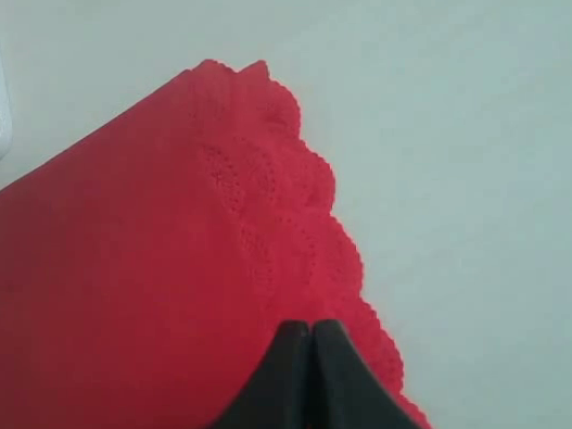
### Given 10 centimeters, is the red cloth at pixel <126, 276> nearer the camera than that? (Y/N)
N.

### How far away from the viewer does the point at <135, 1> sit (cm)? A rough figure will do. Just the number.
28

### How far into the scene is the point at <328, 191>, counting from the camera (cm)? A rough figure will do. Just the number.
20

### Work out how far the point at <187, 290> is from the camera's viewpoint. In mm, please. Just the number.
203

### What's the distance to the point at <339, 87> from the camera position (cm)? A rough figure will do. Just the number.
22

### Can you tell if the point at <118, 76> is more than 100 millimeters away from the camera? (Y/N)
Y.

